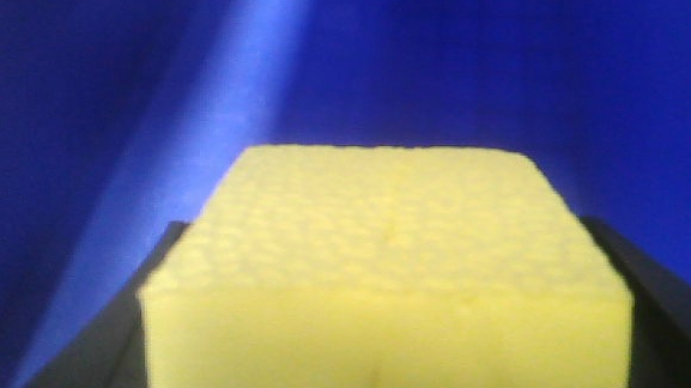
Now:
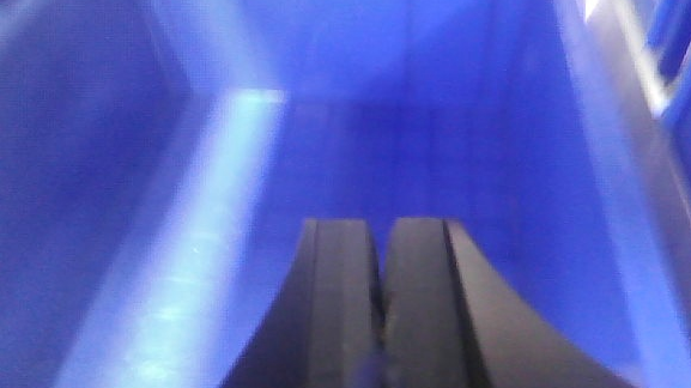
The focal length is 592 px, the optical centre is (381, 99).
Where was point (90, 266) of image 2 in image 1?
[106, 145]
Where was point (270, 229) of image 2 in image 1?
[300, 114]
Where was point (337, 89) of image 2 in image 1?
out of view
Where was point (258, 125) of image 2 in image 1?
[285, 2]
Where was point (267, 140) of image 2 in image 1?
[296, 19]
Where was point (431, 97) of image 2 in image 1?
out of view
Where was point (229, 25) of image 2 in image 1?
out of view
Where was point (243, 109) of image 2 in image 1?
out of view
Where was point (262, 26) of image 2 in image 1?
out of view
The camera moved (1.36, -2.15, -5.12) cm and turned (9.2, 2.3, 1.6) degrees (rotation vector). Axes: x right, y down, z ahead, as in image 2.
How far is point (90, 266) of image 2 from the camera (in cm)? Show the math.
In image 1: (106, 145)
Lens distortion: small
With the camera's turn undone = (106, 145) rotated by (-9.2, -2.3, -1.6) degrees = (71, 253)
Parallax in x = 71 - 90 = -19 px
Pixels from centre = 71 - 381 = -310 px
Depth = (focal length * move right - pixels from centre * move ahead) / parallax = (592 * 1.36 - (-310) * (-5.12)) / (-19) = (805.12 - 1587.2) / (-19) = -782.08 / (-19) = 41.2 cm
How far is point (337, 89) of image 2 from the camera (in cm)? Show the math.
In image 1: out of view, so can't triangulate
Depth: about 54.1 cm
